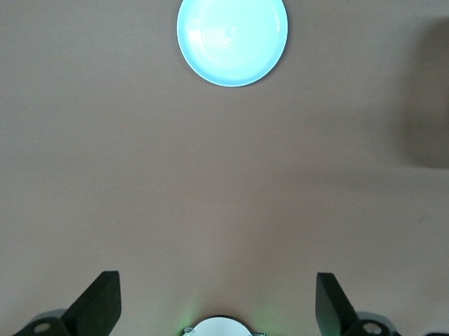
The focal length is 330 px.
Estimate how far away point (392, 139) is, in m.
0.602
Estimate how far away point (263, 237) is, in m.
0.675
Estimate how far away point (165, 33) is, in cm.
57.8
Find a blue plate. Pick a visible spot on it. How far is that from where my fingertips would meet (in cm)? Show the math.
Where the fingertips would meet: at (217, 291), depth ≈ 16.4 cm
Blue plate: at (233, 18), depth ≈ 55.8 cm
Forward = object depth − fingertip depth = 55.8 − 16.4 = 39.4 cm
Right of the fingertips ≈ 0.1 cm
Down from the fingertips ≈ -31.1 cm
Distance = √(forward² + right² + down²) = √(39.4² + 0.1² + (-31.1)²) = 50.2 cm
